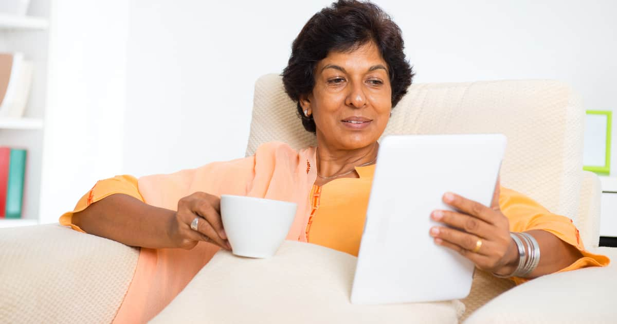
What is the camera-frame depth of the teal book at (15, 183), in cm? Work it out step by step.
Opposite edges: (18, 148), (13, 218)
Physical size parallel to the image plane ≈ 29.2 cm
Size in pixels = √((18 - 13)² + (218 - 148)²) = 70 px
Focal length ≈ 660 px
Depth = focal length · physical size / size in pixels = 660 · 29.2 / 70 = 275.3 cm
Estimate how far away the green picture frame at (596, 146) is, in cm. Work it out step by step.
Opposite edges: (599, 110), (596, 174)
Physical size parallel to the image plane ≈ 27.3 cm
Size in pixels = √((599 - 596)² + (174 - 110)²) = 64 px
Depth = focal length · physical size / size in pixels = 660 · 27.3 / 64 = 281.5 cm
